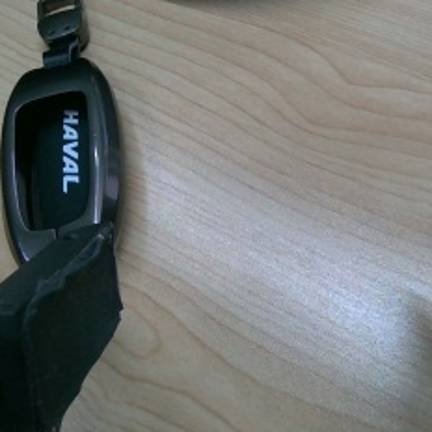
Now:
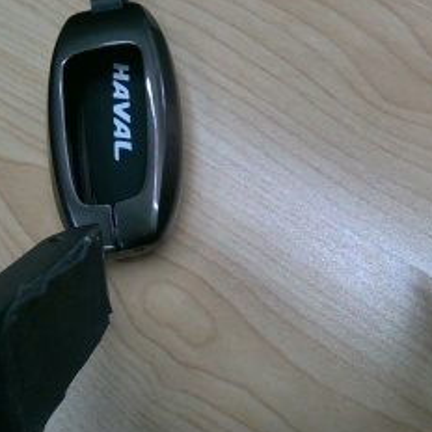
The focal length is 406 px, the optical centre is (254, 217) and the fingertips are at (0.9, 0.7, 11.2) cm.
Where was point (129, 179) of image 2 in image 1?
[73, 205]
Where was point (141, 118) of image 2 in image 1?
[85, 151]
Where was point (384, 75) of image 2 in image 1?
[308, 102]
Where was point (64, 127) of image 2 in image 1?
[14, 165]
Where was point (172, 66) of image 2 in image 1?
[116, 108]
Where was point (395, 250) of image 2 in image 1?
[326, 252]
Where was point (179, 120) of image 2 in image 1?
[123, 153]
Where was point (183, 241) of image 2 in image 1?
[127, 261]
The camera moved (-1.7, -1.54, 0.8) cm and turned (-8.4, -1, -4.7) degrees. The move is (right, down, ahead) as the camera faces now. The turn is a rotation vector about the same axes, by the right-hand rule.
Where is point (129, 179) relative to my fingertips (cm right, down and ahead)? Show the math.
In image 1: (73, 205)
Lens distortion: small
With the camera's turn undone = (73, 205) rotated by (8.4, 1, 4.7) degrees = (82, 130)
Shift in y = 130 − 179 = -49 px
Pixels from centre = 130 − 217 = -87 px
Depth = (focal length × move down − pixels from centre × move ahead) / shift = (406 × (-1.54) − (-87) × 0.8) / (-49) = (-625.24 − (-69.6)) / (-49) = -555.64 / (-49) = 11.3 cm
Right of the camera = (x − centre x) × depth / focal length = (129 − 254) × 11.3 / 406 = -3.5 cm
Down from the camera = (y − centre y) × depth / focal length = (179 − 217) × 11.3 / 406 = -1.1 cm
Offset = (right, down, depth) − fingertips = (-3.5, -1.1, 11.3) − (0.9, 0.7, 11.2) = (-4.4, -1.8, 0.1) cm
Between the fingers? maybe
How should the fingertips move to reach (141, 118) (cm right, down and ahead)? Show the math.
In image 1: (85, 151)
Lens distortion: small
With the camera's turn undone = (85, 151) rotated by (8.4, 1, 4.7) degrees = (96, 75)
Shift in x = 96 − 141 = -45 px
Pixels from centre = 96 − 254 = -158 px
Depth = (focal length × move right − pixels from centre × move ahead) / shift = (406 × (-1.7) − (-158) × 0.8) / (-45) = (-690.2 − (-126.4)) / (-45) = -563.8 / (-45) = 12.5 cm
Right of the camera = (x − centre x) × depth / focal length = (141 − 254) × 12.5 / 406 = -3.5 cm
Down from the camera = (y − centre y) × depth / focal length = (118 − 217) × 12.5 / 406 = -3.0 cm
Offset = (right, down, depth) − fingertips = (-3.5, -3.0, 12.5) − (0.9, 0.7, 11.2) = (-4.4, -3.7, 1.3) cm
Between the fingers? no
